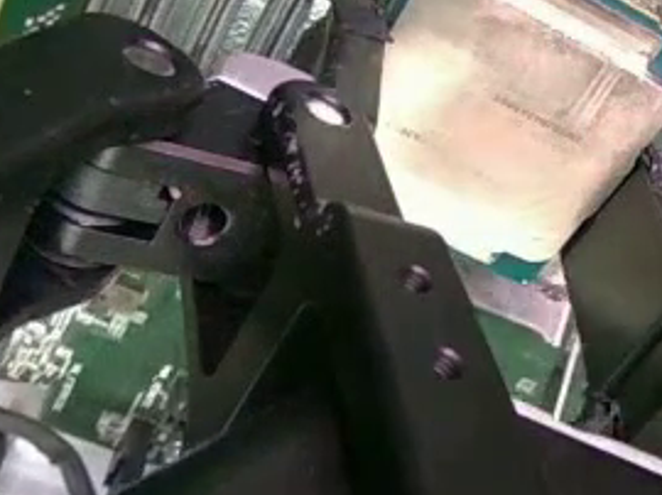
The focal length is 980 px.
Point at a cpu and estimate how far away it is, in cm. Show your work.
Pixel: (525, 101)
Opposite edges: (390, 39), (626, 173)
Size in pixels = √((626 − 390)² + (173 − 39)²) = 271 px
Physical size ≈ 4.2 cm
Depth = focal length × physical size / size in pixels = 980 × 4.2 / 271 = 15.2 cm
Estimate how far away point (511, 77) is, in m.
0.140
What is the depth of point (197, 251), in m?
0.104
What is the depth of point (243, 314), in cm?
10.7
